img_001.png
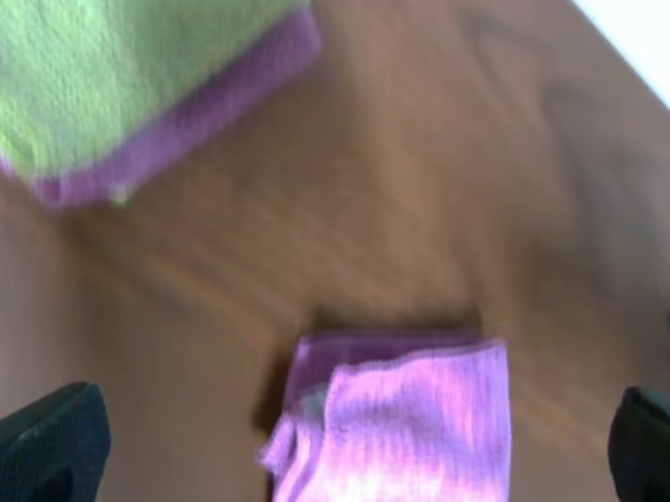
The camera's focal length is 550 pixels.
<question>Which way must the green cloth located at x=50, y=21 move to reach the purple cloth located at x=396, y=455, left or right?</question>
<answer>right</answer>
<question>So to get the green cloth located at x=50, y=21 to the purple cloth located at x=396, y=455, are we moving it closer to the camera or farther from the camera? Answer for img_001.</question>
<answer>farther</answer>
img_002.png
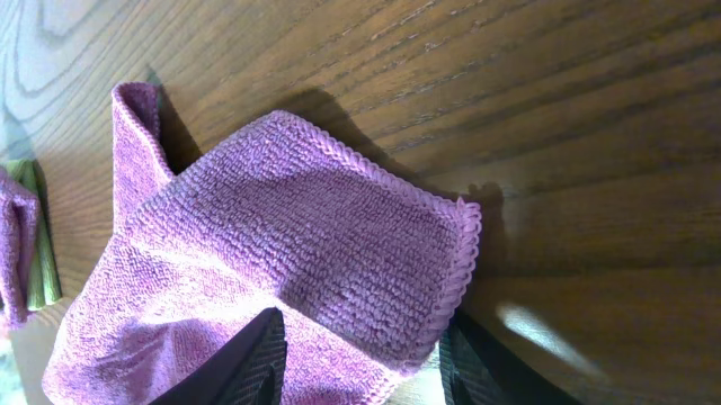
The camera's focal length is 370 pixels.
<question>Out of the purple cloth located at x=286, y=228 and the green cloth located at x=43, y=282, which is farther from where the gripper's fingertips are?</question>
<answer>the green cloth</answer>
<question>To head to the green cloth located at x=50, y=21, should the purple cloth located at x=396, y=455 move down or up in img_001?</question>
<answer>up</answer>
